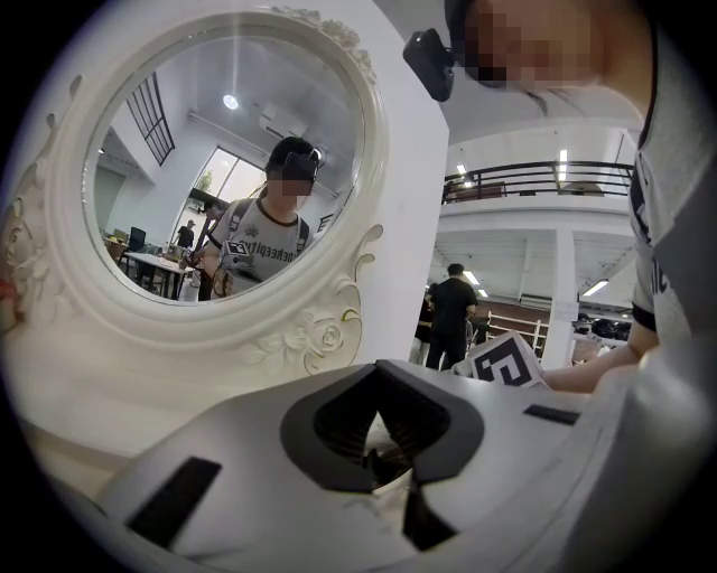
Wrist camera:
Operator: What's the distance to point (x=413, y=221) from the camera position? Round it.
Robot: ~48 centimeters
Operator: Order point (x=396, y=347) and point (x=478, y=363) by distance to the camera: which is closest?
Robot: point (x=478, y=363)
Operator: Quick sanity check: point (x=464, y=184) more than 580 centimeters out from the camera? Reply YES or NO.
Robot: NO
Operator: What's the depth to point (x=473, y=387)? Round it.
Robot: ~7 centimeters
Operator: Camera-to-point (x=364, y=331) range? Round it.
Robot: ~39 centimeters
